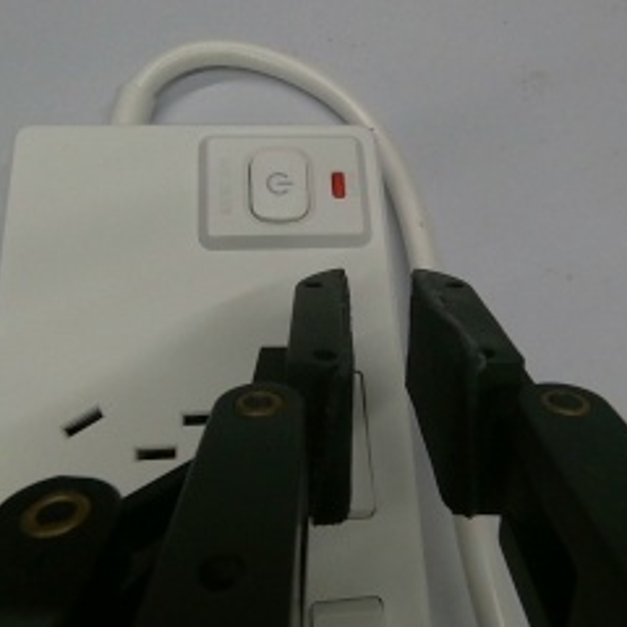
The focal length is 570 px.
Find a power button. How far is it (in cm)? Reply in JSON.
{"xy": [280, 163], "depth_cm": 13.1}
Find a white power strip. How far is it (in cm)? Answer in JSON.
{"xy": [176, 220], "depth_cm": 12.7}
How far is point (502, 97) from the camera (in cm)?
17.6
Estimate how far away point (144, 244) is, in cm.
12.5
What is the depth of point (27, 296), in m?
0.12
